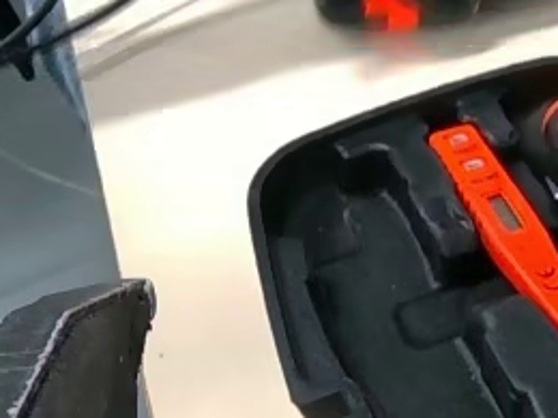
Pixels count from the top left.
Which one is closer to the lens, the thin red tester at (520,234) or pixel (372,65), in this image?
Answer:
The thin red tester at (520,234).
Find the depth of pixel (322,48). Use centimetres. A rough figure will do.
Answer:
37 cm.
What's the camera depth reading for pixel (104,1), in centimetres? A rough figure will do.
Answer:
44 cm.
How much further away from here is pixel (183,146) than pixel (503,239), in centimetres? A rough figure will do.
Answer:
10 cm.
